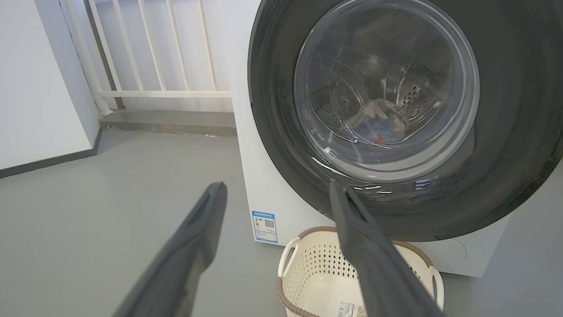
The basket at <312, 271> has a depth from the camera of 627 mm.
The camera sees the blue label sticker at <264, 226> at a depth of 693 mm.
Relative to the camera, point <146, 148> is deeper than the door at <529, 90> by 1095 mm.
